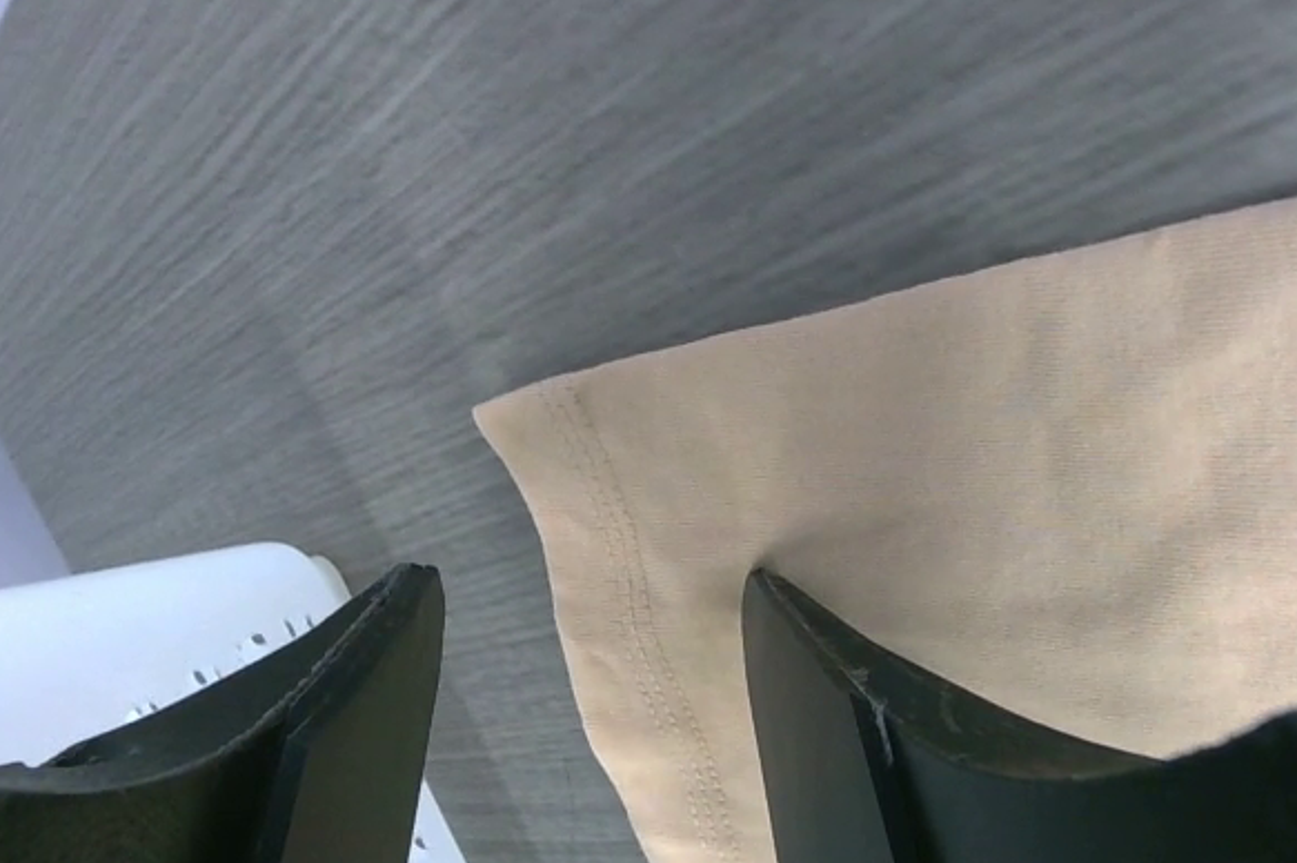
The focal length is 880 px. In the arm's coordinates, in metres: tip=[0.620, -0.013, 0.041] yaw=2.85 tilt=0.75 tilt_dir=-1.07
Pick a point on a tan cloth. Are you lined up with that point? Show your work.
Tan cloth: pixel (1042, 468)
Going straight down, the gripper lands at: (638, 552)
Error right in the image ~ 0.063 m
Error up in the image ~ 0.029 m
Image right, in the arm's axes = (cos(yaw), sin(yaw)) = (cos(2.85), sin(2.85)) = (-0.958, 0.287)
Image up, in the arm's axes = (-sin(yaw), cos(yaw)) = (-0.287, -0.958)
Move = error right * image right + error up * image up = 0.063 * (-0.958, 0.287) + 0.029 * (-0.287, -0.958) = (-0.069, -0.010) m
Target = tip + move = (0.620, -0.013) + (-0.069, -0.010) = (0.551, -0.023) m
Distance to move = sqrt((-0.069)**2 + (-0.010)**2) = 0.070 m
Lined up (within 0.02 m)? 0.070 >= 0.02, so no
